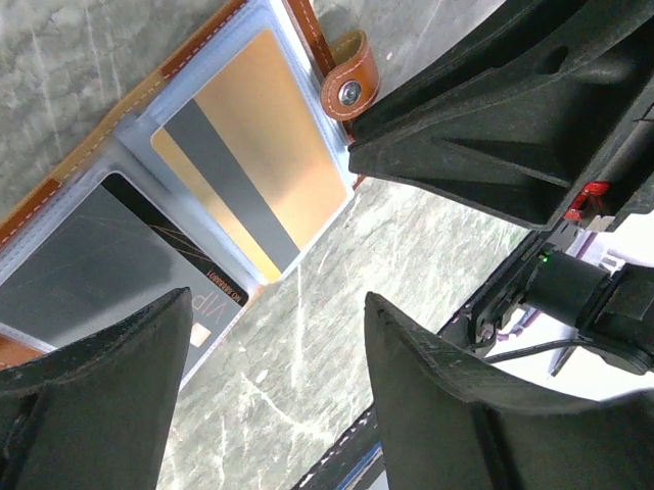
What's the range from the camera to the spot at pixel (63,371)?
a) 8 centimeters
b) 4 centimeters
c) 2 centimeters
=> a
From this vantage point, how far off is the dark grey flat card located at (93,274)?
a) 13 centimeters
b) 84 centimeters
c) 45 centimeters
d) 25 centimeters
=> a
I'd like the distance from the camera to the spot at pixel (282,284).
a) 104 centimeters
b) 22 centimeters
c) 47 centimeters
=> b
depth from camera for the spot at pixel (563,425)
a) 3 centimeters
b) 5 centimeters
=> b
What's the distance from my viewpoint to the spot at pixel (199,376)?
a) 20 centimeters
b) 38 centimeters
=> a
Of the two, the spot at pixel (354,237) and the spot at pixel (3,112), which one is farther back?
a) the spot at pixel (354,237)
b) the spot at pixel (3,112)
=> a
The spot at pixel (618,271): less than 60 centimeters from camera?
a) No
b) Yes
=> b
